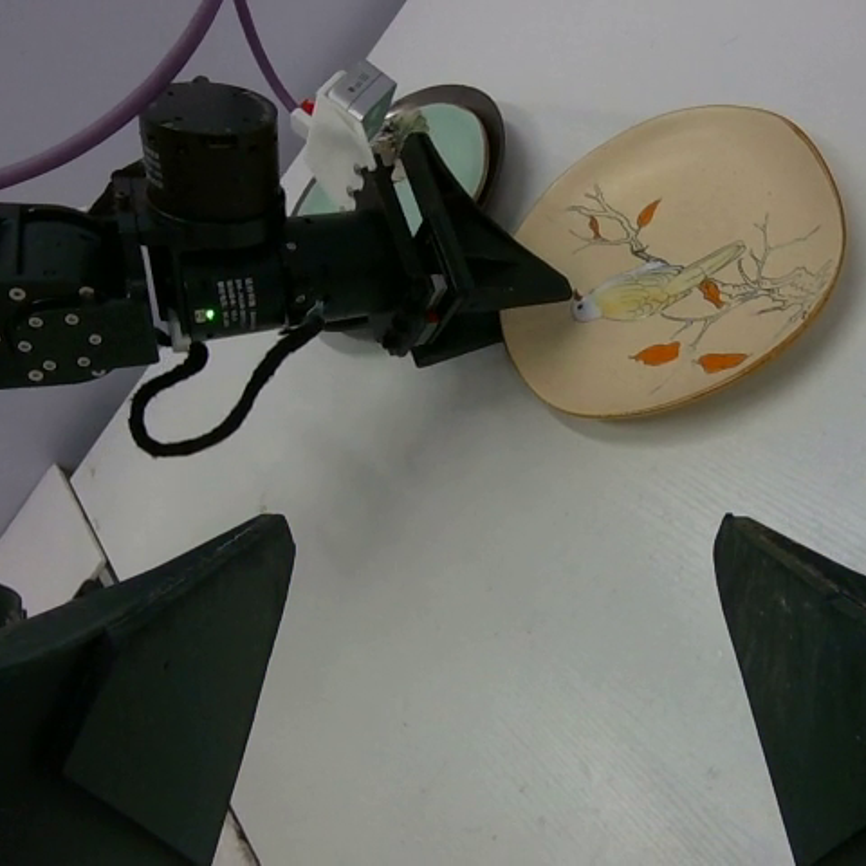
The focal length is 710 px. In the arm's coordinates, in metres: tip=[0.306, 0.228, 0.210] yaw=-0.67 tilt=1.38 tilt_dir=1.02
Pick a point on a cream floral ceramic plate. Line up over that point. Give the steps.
Cream floral ceramic plate: pixel (695, 233)
Going straight down, the gripper lands at: (751, 672)
Error right in the image ~ 0.009 m (as if seen from straight overhead; perspective puts the point's pixel left of the landing spot)
Error up in the image ~ 0.237 m
Image right, in the arm's axes = (cos(yaw), sin(yaw)) = (cos(-0.67), sin(-0.67)) = (0.784, -0.621)
Image up, in the arm's axes = (-sin(yaw), cos(yaw)) = (0.621, 0.784)
Move = error right * image right + error up * image up = 0.009 * (0.784, -0.621) + 0.237 * (0.621, 0.784) = (0.154, 0.180) m
Target = tip + move = (0.306, 0.228) + (0.154, 0.180) = (0.460, 0.408) m
Length of the move = sqrt(0.154**2 + 0.180**2) = 0.237 m
Lined up before the move (within 0.02 m)? 0.237 >= 0.02, so no
